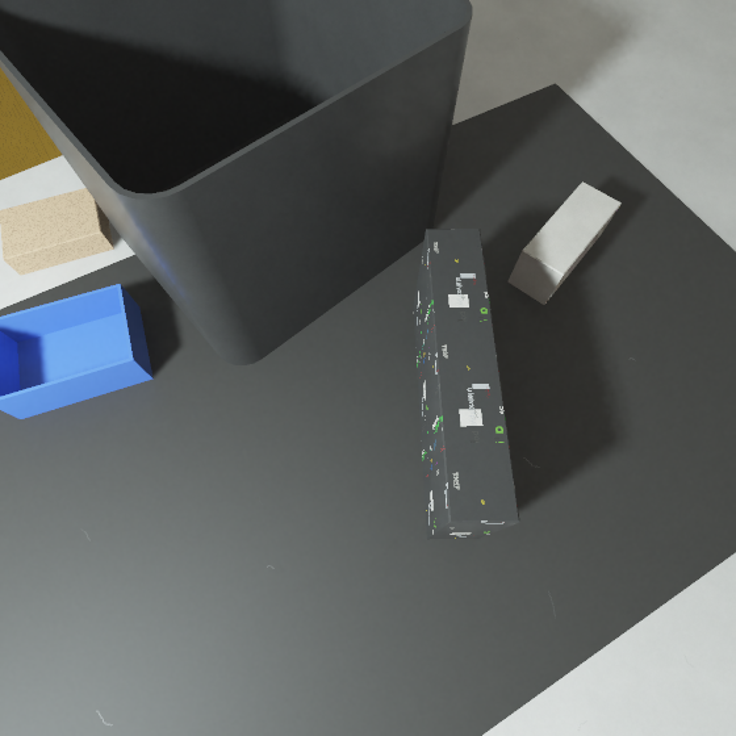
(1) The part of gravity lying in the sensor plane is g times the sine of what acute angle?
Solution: 24°
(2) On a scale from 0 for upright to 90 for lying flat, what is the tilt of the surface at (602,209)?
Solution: 89°
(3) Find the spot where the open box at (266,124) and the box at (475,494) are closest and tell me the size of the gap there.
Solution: 4 centimeters
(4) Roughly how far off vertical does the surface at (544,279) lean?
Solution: 0°
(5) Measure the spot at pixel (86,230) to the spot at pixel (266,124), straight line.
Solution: 18 centimeters
